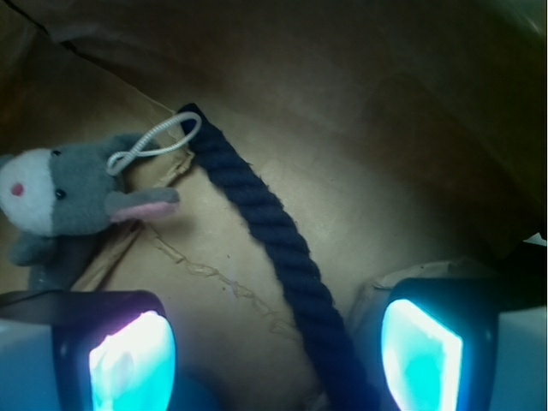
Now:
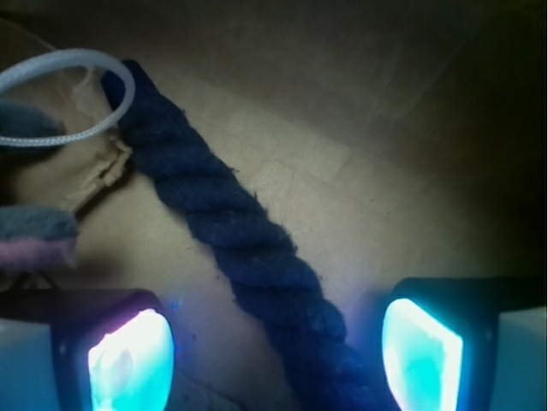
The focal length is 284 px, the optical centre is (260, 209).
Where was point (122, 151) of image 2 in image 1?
[189, 154]
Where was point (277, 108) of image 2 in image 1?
[275, 127]
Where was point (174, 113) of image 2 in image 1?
[217, 133]
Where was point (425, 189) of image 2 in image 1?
[363, 173]
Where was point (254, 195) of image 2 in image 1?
[259, 176]
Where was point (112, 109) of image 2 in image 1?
[185, 133]
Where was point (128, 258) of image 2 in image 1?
[193, 213]
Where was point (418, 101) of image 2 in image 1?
[352, 122]
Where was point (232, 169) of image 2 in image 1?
[249, 164]
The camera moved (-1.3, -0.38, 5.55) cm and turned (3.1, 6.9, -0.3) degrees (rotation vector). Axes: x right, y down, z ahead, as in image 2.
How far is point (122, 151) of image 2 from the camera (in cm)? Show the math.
Same point in image 1: (189, 154)
Lens distortion: small
Corrected for the turn = (189, 154) rotated by (-3.1, -6.9, 0.3) degrees = (152, 168)
Parallax in x = 152 - 122 = 30 px
Pixels from centre = 152 - 260 = -108 px
Depth = (focal length * move right - pixels from centre * move ahead) / parallax = (284 * (-1.3) - (-108) * 5.55) / 30 = (-369.2 - (-599.4)) / 30 = 230.2 / 30 = 7.7 cm
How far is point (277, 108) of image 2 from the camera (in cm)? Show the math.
Same point in image 1: (275, 127)
Lens distortion: small
Corrected for the turn = (275, 127) rotated by (-3.1, -6.9, 0.3) degrees = (241, 143)
Parallax in x = 241 - 277 = -36 px
Pixels from centre = 241 - 260 = -19 px
Depth = (focal length * move right - pixels from centre * move ahead) / parallax = (284 * (-1.3) - (-19) * 5.55) / (-36) = (-369.2 - (-105.45)) / (-36) = -263.75 / (-36) = 7.3 cm
